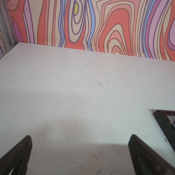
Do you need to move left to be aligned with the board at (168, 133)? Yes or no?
no

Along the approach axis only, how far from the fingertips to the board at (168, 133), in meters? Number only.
0.067

